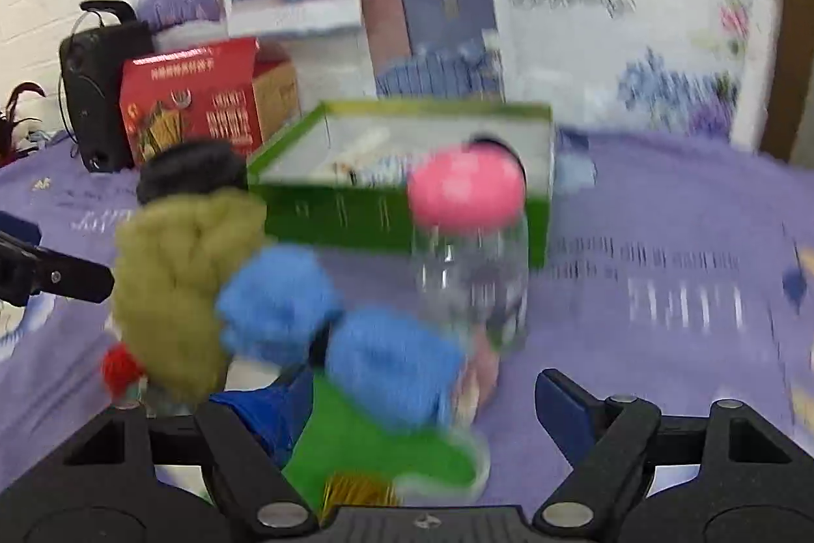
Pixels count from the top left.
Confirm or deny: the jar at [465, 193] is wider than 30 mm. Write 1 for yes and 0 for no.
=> 1
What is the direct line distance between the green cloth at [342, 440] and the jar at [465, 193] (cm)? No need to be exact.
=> 14
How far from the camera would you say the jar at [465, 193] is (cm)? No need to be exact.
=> 25
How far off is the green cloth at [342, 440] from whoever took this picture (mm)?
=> 230
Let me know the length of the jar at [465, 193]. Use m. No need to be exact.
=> 0.12
